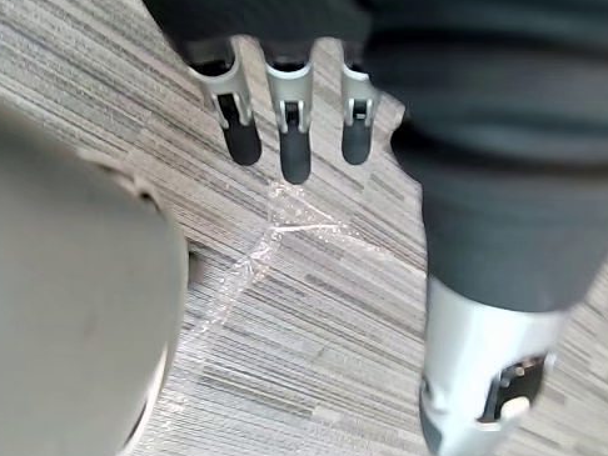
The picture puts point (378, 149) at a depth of 73.4cm.
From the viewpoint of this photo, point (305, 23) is 7.2cm away.
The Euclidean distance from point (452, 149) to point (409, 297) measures 73.5cm.
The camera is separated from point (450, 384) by 8.8cm.
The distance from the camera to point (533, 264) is 6.9cm.
